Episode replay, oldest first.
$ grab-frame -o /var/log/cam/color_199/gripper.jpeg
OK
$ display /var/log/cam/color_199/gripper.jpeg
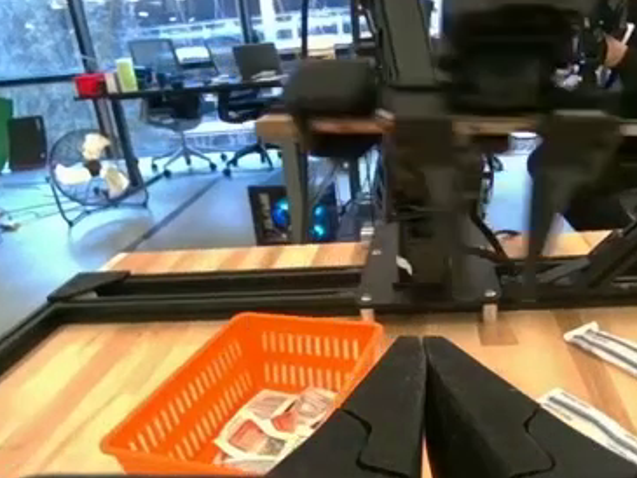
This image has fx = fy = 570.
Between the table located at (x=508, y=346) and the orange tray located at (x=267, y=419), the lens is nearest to the orange tray.
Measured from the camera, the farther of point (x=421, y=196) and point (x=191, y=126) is point (x=191, y=126).
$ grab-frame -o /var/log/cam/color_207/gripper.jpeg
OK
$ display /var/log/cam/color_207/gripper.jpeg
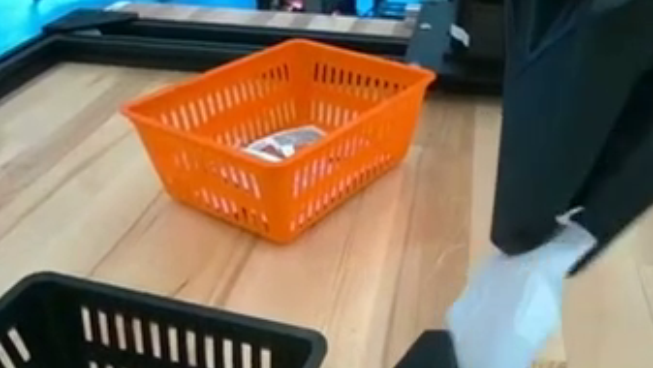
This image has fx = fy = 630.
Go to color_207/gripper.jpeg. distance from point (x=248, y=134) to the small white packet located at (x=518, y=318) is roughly 357 millimetres
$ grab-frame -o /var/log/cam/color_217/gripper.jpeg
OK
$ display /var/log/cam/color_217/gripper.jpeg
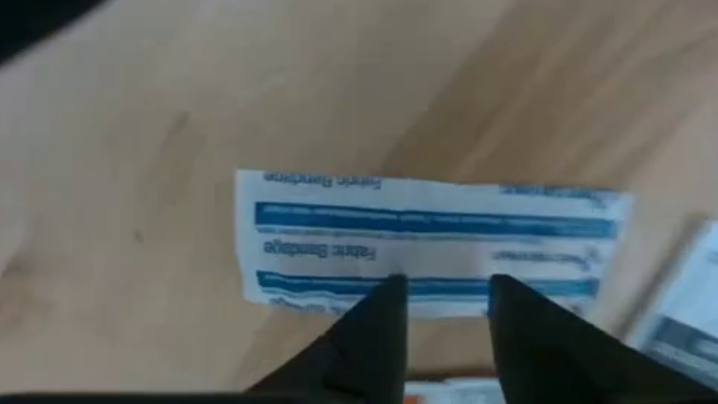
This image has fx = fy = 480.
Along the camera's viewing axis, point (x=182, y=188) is 110 millimetres out.
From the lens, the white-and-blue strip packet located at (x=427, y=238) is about 115 millimetres away.
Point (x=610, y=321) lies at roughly 124 millimetres from the camera.
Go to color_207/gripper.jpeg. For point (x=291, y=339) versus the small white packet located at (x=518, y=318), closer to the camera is the small white packet located at (x=518, y=318).
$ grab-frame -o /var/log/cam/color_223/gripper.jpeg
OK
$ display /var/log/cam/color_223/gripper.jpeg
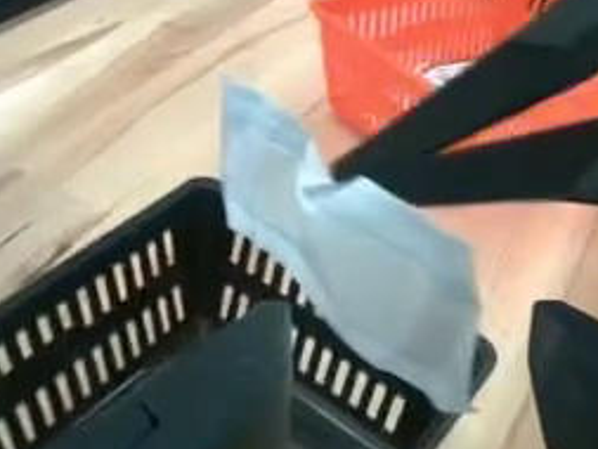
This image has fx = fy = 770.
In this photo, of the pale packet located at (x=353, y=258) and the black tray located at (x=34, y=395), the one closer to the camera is the pale packet.
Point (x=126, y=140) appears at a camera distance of 363 millimetres.
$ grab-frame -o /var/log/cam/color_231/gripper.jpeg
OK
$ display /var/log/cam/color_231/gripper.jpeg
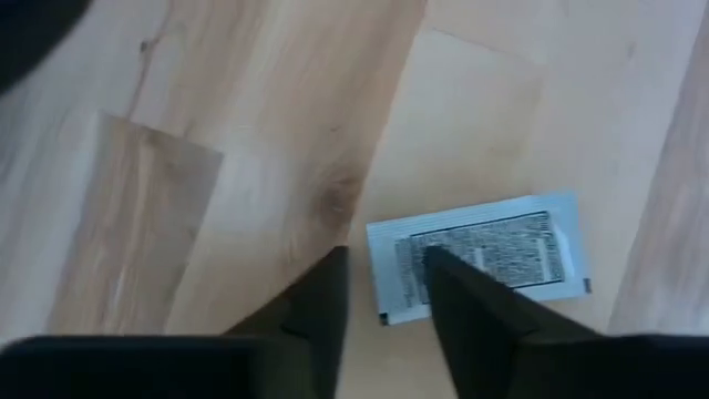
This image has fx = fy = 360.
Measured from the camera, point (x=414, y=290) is 103 millimetres away.
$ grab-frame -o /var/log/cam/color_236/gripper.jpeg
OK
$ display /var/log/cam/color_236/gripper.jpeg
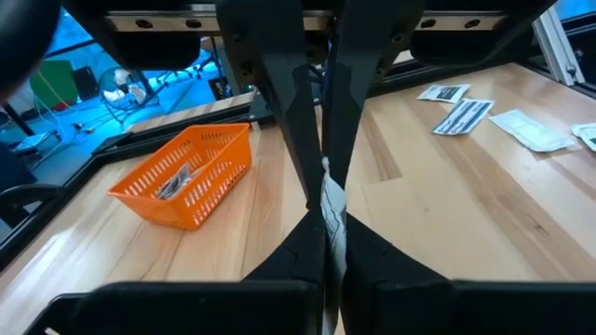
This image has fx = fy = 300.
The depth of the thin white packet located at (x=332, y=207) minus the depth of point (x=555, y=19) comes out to -302 millimetres.
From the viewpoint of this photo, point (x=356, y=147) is 398 millimetres away.
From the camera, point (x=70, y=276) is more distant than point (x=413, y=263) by 270 millimetres.
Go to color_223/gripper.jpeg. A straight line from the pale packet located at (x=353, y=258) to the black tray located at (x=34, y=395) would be 135 millimetres long.
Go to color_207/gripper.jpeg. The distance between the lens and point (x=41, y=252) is 344 millimetres.
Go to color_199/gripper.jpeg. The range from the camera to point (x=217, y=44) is 4386 millimetres.
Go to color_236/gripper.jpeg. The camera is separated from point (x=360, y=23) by 112 millimetres.
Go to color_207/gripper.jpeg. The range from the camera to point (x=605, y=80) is 101 millimetres.
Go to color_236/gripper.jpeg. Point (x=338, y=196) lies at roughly 95 millimetres from the camera.
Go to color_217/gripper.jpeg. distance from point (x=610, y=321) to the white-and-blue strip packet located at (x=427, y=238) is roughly 58 millimetres
